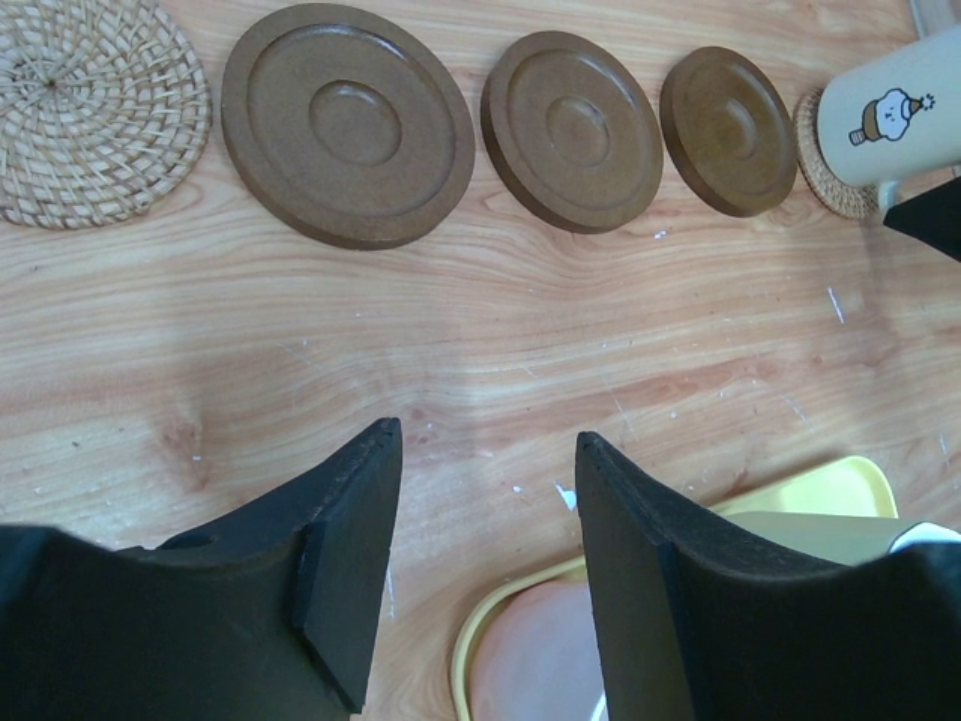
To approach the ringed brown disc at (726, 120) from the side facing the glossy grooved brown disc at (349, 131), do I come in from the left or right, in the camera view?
Left.

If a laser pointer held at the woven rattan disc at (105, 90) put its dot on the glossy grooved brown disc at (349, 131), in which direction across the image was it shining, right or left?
Right.

